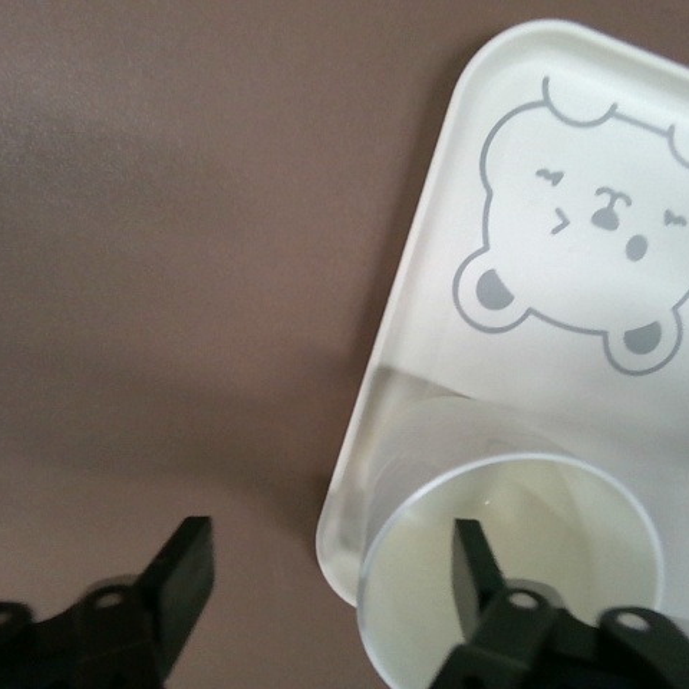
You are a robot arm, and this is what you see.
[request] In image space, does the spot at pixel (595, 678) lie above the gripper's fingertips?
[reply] no
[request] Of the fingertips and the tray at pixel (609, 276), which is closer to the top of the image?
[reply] the tray at pixel (609, 276)
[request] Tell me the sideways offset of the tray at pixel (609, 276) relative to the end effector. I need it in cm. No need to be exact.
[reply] right by 10
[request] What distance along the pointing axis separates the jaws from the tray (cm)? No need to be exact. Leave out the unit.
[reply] 5
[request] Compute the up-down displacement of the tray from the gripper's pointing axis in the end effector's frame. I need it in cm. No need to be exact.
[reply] up by 9
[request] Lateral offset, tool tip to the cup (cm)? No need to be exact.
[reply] right by 8
